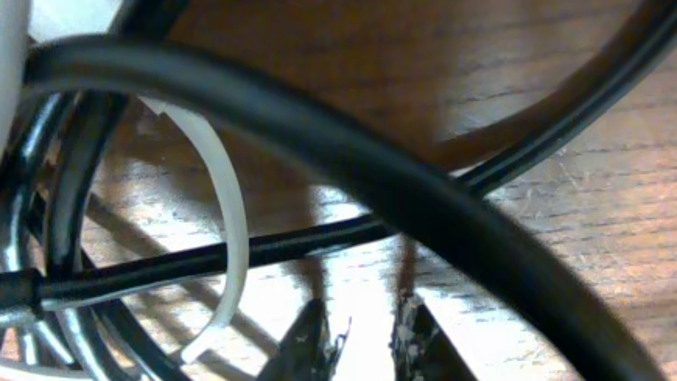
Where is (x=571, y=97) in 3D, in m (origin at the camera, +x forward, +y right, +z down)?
(0.076, 0.036, -0.014)

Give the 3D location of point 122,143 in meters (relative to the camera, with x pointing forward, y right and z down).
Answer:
(0.082, -0.035, -0.008)

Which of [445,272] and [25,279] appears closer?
[25,279]

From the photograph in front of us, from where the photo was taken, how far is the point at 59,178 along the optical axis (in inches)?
2.88

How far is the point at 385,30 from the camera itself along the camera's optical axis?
0.071m

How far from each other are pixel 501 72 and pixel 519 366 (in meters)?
0.068

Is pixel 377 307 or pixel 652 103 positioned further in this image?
pixel 377 307

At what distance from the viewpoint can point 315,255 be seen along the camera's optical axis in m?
0.089

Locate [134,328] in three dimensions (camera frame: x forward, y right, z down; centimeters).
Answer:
(9.1, -3.6, 2.4)

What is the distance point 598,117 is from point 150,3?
67 mm

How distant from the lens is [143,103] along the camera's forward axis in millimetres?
78

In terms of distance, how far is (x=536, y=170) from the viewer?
0.083 m

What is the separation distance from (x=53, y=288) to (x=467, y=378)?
61mm

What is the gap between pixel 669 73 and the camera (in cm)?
7.3

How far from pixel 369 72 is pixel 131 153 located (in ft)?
0.134

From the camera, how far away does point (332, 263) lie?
0.095m

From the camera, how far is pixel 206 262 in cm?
8.1

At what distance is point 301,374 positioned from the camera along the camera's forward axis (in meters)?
0.069

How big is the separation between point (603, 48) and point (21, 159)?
0.284 ft

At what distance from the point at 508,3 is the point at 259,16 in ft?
0.114
